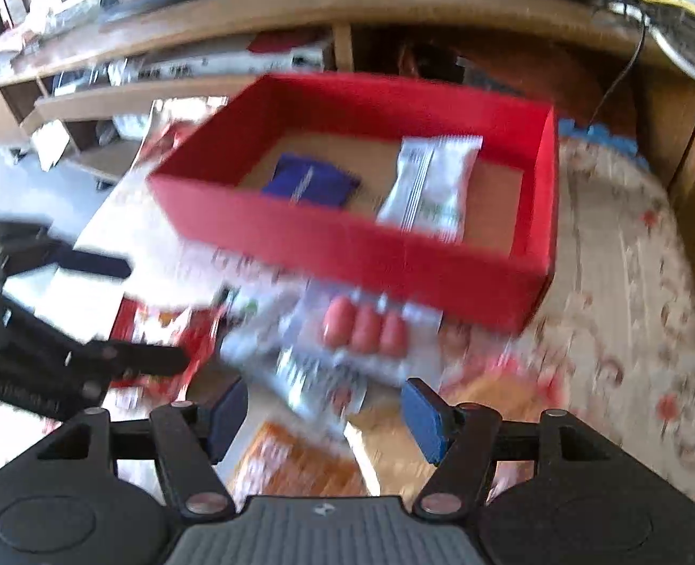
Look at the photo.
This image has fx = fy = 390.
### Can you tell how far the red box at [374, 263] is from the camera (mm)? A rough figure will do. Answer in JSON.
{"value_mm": 238}

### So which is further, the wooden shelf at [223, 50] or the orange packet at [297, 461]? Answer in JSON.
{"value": "wooden shelf"}

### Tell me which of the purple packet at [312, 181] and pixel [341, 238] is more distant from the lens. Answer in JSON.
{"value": "purple packet at [312, 181]"}

